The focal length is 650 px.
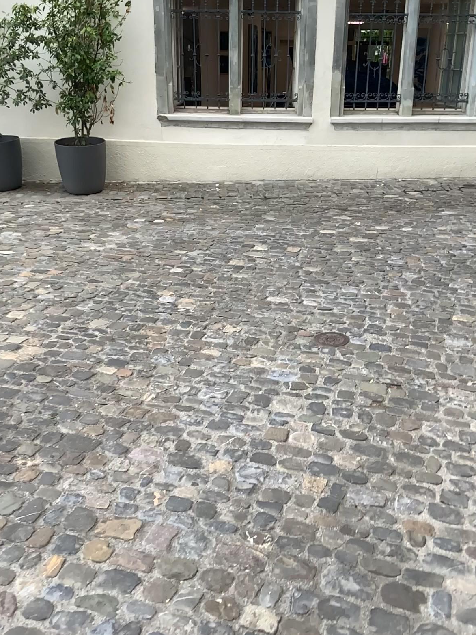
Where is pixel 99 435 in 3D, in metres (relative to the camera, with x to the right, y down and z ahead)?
(-0.57, 0.48, 2.70)

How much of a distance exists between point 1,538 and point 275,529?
2.91ft

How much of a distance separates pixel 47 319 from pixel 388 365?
6.43 ft

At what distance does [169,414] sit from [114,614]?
1058 millimetres

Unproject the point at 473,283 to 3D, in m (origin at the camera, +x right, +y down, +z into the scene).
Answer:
(1.52, -0.22, 4.15)

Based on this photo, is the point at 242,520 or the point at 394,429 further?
the point at 394,429

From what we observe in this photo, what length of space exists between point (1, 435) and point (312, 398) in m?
1.33

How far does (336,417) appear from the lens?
2773mm

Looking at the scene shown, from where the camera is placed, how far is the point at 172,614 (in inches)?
73.1

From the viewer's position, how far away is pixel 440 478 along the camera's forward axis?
2.39 meters

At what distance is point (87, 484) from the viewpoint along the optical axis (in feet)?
7.90

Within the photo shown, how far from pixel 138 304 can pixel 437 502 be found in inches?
88.9

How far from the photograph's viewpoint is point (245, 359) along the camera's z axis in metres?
3.29

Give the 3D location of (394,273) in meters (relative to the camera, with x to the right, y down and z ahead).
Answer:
(1.06, -0.29, 4.35)

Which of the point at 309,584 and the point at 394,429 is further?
the point at 394,429

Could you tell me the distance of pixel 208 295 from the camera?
4.08m

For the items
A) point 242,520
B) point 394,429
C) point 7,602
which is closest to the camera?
point 7,602

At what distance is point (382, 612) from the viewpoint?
6.12 ft

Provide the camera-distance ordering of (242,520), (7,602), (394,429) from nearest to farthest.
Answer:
(7,602) < (242,520) < (394,429)

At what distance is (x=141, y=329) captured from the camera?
3649mm

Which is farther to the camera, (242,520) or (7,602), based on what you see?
(242,520)

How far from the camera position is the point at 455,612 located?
6.12 ft

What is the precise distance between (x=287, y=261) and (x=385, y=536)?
274 cm
